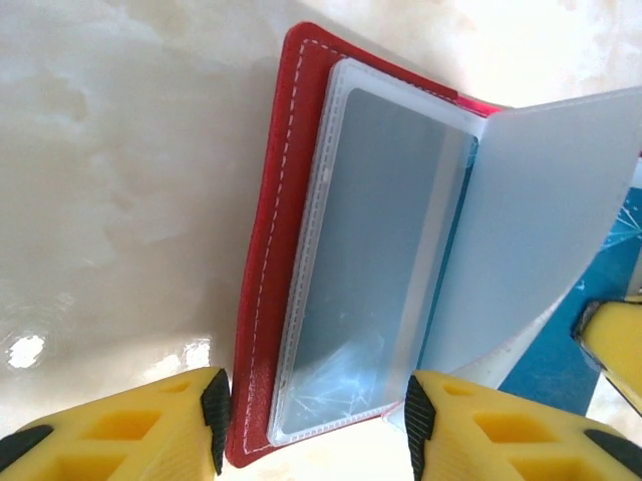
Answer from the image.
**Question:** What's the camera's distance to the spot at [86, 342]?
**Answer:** Along the camera's viewing axis, the spot at [86, 342] is 101 millimeters out.

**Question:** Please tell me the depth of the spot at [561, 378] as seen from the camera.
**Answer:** The depth of the spot at [561, 378] is 118 millimeters.

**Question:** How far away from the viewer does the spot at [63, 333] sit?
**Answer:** Seen from the camera, the spot at [63, 333] lies at a depth of 98 millimeters.

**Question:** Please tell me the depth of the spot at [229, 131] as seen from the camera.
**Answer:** The distance between the camera and the spot at [229, 131] comes out to 100 millimeters.

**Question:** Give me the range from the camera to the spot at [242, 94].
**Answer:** Looking through the camera, the spot at [242, 94] is about 99 millimeters away.

